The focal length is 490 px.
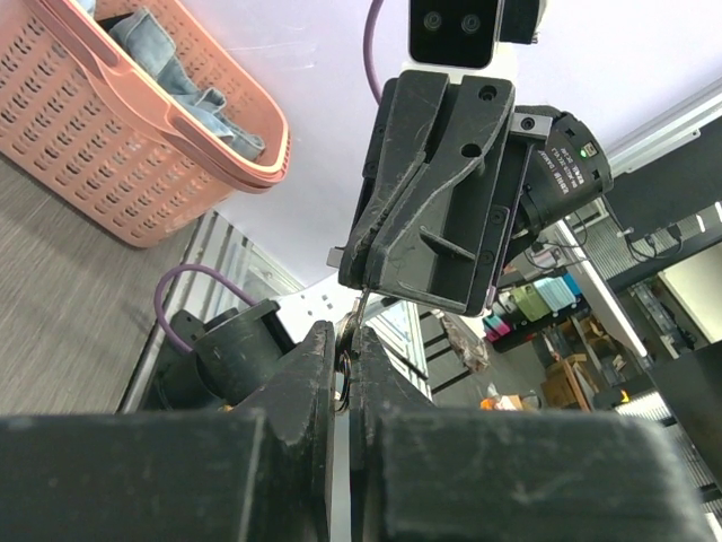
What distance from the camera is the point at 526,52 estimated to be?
58.5 cm

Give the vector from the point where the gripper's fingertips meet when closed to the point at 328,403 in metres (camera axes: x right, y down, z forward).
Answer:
(0.001, 0.005, -0.062)

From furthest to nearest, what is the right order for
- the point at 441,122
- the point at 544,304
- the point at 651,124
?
the point at 544,304 → the point at 651,124 → the point at 441,122

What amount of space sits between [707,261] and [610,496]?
565.7 cm

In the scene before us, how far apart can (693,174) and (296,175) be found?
0.624 meters

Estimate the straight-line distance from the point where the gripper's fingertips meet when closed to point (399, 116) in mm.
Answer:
101

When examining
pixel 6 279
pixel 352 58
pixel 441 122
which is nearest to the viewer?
pixel 441 122

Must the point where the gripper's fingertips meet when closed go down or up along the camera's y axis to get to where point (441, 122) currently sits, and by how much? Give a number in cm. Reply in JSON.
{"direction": "up", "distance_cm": 8.0}

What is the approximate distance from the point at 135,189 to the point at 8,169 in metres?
0.121

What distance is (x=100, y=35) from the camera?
1.226 feet

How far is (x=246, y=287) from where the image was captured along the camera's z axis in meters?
0.681

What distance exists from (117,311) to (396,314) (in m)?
0.691

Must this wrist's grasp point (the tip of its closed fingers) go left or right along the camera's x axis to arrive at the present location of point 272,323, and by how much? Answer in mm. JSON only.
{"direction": "left", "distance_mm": 71}

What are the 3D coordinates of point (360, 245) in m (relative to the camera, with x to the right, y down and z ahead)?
(0.000, -0.008, 0.147)

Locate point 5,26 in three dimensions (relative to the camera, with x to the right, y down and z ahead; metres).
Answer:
(-0.289, -0.198, 0.384)

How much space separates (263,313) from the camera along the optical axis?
16.63 inches

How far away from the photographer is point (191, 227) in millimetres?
649

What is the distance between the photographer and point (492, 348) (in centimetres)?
473.7

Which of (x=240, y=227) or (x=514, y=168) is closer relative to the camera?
(x=514, y=168)

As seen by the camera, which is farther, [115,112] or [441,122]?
[115,112]

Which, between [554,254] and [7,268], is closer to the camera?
[7,268]

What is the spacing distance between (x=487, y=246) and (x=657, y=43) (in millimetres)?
542

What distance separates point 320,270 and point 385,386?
704 mm

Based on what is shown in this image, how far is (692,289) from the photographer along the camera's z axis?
4.586 m

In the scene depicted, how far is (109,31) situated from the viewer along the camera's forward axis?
502 millimetres

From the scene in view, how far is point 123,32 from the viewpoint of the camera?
1.614 ft

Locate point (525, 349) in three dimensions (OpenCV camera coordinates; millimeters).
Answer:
(1900, 910, 5695)
